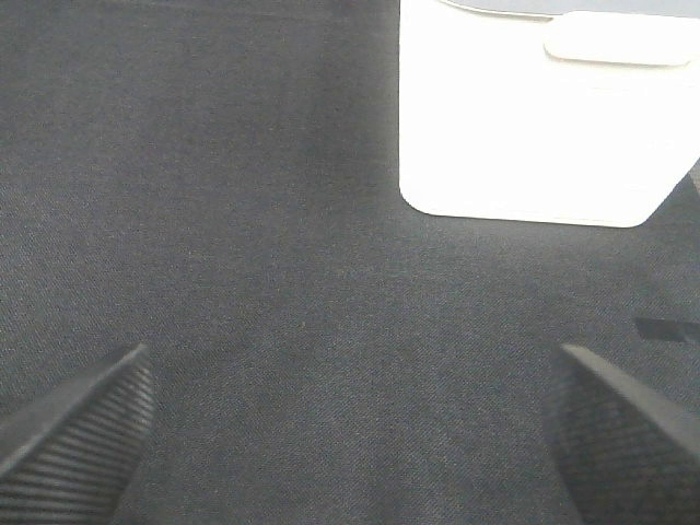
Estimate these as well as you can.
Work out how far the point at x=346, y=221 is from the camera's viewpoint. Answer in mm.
457 mm.

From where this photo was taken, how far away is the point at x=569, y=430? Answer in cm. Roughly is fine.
11 cm.

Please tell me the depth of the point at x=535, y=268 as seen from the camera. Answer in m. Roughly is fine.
0.43 m.

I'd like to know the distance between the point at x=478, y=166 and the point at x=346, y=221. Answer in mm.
117 mm.

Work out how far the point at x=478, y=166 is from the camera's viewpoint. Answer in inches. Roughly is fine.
16 in.

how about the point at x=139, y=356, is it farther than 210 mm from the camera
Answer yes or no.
No.

